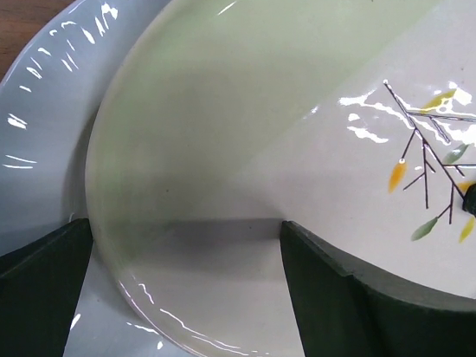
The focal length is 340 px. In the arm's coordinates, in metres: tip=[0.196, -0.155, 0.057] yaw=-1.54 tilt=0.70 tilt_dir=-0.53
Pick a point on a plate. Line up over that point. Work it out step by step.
Plate: pixel (286, 93)
Spot straight below the gripper: (181, 222)
Gap right in the picture ≈ 0.040 m
Gap up in the picture ≈ 0.057 m
Picture right, in the arm's axes = (cos(yaw), sin(yaw)) = (cos(-1.54), sin(-1.54)) = (0.031, -1.000)
Picture up, in the arm's axes = (-sin(yaw), cos(yaw)) = (1.000, 0.031)
Move = gap right × picture right + gap up × picture up = 0.040 × (0.031, -1.000) + 0.057 × (1.000, 0.031) = (0.058, -0.038) m
Goal = tip + move = (0.196, -0.155) + (0.058, -0.038) = (0.254, -0.193) m
Distance to move = √(0.058² + (-0.038)²) = 0.069 m
Lined up to begin with (within 0.02 m)? 0.069 ≥ 0.02, so no
